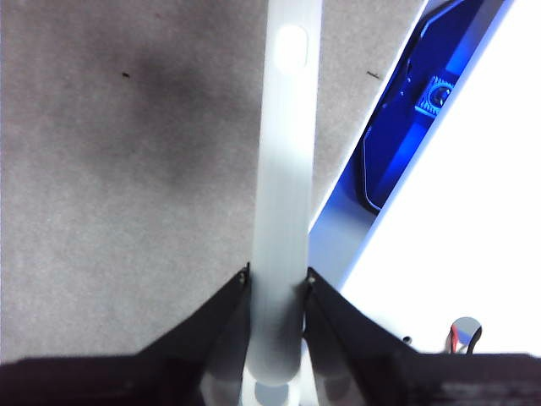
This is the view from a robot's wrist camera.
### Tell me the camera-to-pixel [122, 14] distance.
24.7 centimetres

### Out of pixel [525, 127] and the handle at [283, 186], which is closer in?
the handle at [283, 186]

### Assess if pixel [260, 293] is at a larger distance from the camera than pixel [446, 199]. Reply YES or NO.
NO

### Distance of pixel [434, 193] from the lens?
24.5 centimetres

